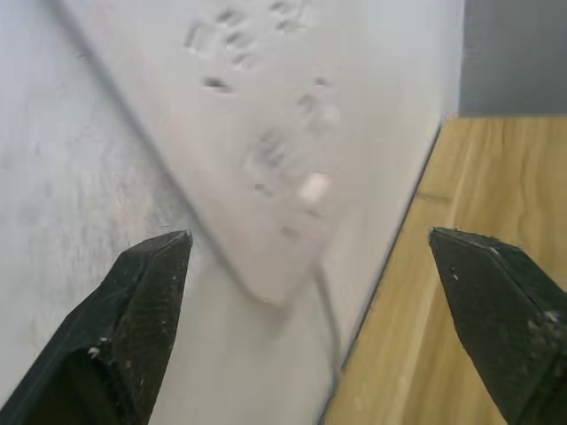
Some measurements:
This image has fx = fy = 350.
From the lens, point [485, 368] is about 7.5 centimetres away.
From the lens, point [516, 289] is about 6.6 centimetres away.
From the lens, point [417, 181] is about 45.6 centimetres away.
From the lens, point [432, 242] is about 10.0 centimetres away.
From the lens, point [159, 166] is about 10.7 centimetres away.
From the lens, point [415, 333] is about 31.8 centimetres away.
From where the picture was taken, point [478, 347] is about 7.8 centimetres away.
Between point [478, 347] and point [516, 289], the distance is 2.0 centimetres.
